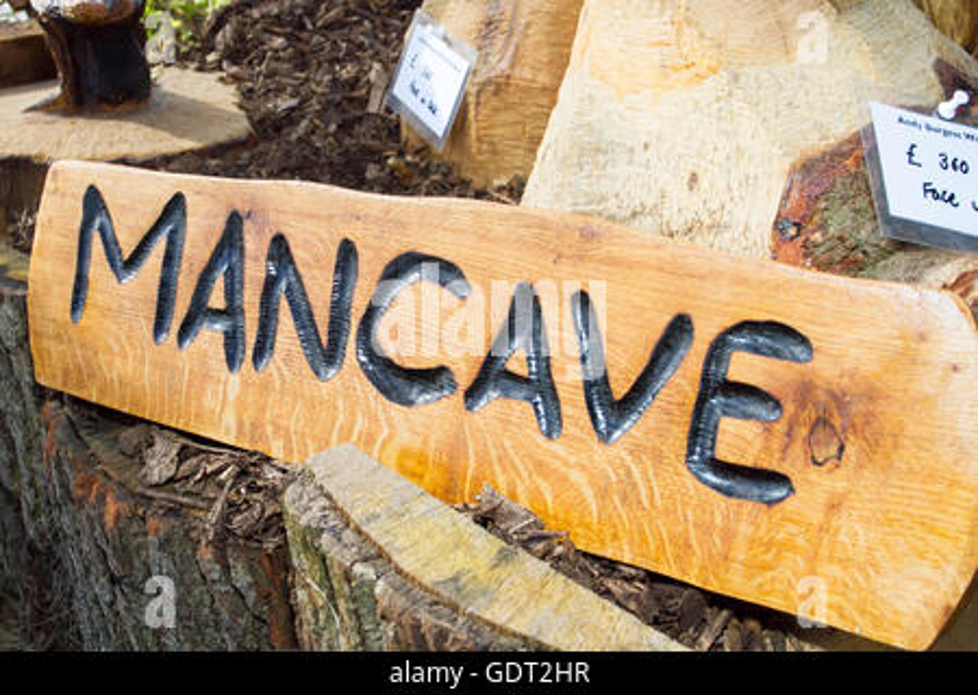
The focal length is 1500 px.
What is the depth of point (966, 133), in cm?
99.2
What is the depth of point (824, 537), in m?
0.855
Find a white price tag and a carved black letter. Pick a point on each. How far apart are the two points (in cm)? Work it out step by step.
White price tag: at (431, 79), depth ≈ 130.8 cm
Carved black letter: at (742, 409), depth ≈ 88.3 cm
Offset in the image plane ≈ 33.6 cm
Depth offset = 130.8 - 88.3 = 42.5 cm
Total distance = √(offset in the image plane² + depth offset²) = √(33.6² + 42.5²) = 54.2 cm
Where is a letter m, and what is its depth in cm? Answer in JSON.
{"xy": [135, 259], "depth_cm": 107.7}
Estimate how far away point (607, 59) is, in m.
1.056
